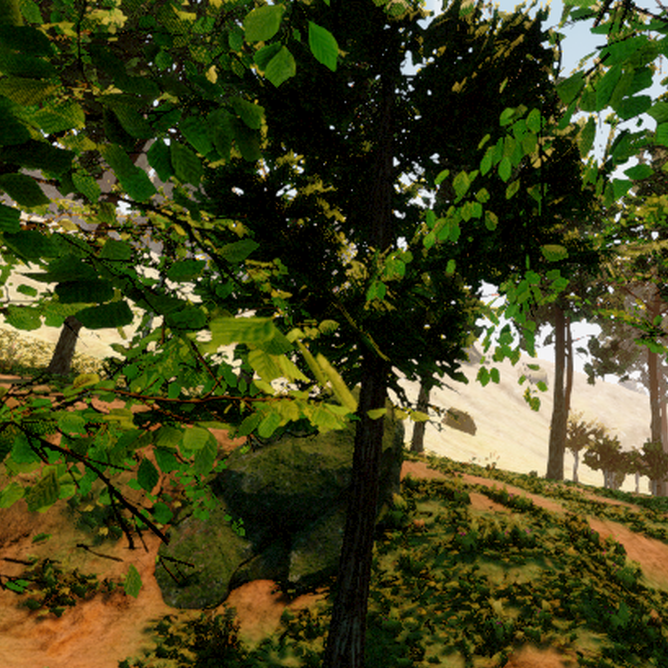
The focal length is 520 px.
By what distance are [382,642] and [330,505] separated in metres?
3.05

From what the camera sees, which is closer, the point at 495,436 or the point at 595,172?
the point at 595,172

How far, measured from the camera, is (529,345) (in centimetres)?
302

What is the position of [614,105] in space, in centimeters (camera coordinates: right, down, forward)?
(133, -108, 227)

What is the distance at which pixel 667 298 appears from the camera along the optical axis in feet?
69.5

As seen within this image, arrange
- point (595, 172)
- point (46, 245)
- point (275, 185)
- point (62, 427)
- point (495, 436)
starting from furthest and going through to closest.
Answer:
1. point (495, 436)
2. point (275, 185)
3. point (595, 172)
4. point (62, 427)
5. point (46, 245)

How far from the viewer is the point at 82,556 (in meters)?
10.6

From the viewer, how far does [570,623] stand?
28.5 ft

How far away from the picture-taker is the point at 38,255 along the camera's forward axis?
3.96 feet

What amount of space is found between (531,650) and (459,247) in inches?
260

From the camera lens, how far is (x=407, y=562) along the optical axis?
10.6 m

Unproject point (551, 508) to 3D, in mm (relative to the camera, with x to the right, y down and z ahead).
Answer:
(6086, 4819, 14188)

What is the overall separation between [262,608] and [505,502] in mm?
6602

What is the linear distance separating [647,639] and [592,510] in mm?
6525

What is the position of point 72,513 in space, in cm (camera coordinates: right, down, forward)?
(-505, 350, 1115)

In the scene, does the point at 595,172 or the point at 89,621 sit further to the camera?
the point at 89,621

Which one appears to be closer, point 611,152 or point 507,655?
point 611,152

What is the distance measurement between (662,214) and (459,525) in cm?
912

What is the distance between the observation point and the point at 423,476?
1438 cm

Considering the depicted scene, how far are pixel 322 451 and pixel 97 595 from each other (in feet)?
16.0

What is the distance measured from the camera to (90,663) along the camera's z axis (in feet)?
27.2

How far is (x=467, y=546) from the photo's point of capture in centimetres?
1074

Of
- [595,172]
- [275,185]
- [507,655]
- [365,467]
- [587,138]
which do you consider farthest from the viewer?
[507,655]
